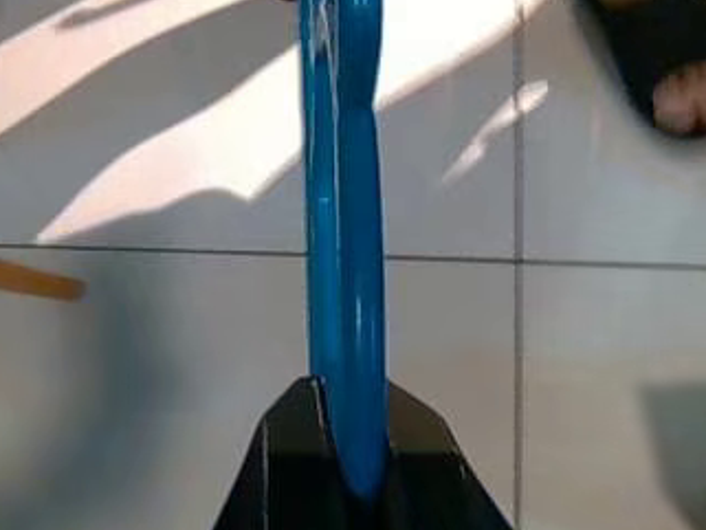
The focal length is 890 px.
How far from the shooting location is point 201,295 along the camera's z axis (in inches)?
31.54

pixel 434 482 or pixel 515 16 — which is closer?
pixel 434 482

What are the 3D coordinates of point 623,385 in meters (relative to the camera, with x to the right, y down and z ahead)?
(0.216, 0.097, 0.733)

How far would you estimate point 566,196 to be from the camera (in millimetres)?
807

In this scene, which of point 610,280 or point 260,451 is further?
point 610,280

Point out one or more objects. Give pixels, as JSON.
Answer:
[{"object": "blue hanger", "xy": [335, 106]}, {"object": "tiled floor", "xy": [115, 436]}]

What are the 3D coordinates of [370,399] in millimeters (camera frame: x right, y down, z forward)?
(1, 12, 78)

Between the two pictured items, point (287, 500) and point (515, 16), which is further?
point (515, 16)

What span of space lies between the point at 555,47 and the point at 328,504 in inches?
33.71

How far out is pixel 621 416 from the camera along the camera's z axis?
2.371 ft

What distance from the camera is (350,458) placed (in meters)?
0.078

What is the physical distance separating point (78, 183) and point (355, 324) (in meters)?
0.831

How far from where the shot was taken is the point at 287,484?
0.248ft

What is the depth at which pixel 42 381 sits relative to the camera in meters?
0.785

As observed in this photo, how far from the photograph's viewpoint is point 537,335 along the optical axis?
755 mm

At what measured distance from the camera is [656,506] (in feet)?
2.269

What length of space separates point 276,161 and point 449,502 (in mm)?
787

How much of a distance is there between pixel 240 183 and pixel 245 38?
0.558 feet
